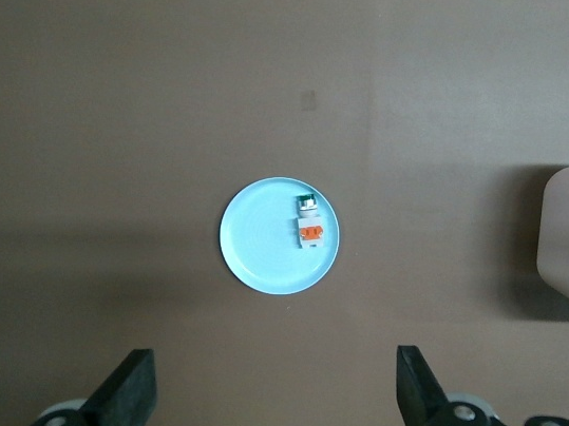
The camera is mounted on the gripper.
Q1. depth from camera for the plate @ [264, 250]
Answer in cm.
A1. 65.1 cm

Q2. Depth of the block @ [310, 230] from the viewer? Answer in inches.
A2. 24.4 in

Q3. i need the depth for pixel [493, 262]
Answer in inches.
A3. 25.5 in

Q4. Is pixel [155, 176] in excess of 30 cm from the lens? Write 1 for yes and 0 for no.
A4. 1

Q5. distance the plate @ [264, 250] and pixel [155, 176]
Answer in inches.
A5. 8.1 in

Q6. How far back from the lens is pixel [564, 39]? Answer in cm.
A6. 60.0 cm

